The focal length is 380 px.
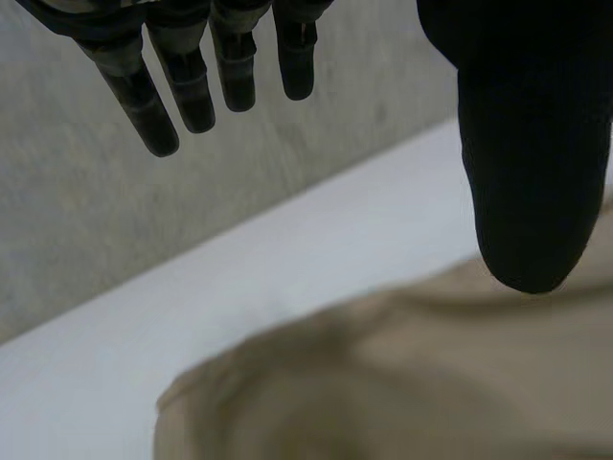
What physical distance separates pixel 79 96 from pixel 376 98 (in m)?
0.474

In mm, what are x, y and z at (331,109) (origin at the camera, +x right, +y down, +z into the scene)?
(43, -215, 655)

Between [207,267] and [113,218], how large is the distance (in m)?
0.167

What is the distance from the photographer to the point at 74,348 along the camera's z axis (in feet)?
1.499

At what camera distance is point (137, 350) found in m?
0.406

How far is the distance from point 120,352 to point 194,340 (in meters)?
0.100

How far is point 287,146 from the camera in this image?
639 mm

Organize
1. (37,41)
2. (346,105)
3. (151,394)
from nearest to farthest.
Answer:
(151,394) < (37,41) < (346,105)

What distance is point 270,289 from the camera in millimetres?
418

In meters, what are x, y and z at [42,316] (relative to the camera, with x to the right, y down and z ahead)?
(-0.393, 0.124, 0.553)

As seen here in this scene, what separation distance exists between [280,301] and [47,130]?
0.395 m

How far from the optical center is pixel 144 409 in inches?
12.87

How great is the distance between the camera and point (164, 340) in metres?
0.404

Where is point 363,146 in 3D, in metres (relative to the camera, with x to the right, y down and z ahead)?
(0.104, -0.162, 0.698)

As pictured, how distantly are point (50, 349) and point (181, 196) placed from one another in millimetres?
269

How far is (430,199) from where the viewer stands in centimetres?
46.8

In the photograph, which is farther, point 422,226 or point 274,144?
point 274,144

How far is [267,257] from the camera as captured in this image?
0.492m

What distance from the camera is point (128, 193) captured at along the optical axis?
1.829ft

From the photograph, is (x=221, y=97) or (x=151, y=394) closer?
(x=151, y=394)

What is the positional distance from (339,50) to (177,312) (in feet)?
1.611

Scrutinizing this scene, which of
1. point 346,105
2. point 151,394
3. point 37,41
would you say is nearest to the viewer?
point 151,394
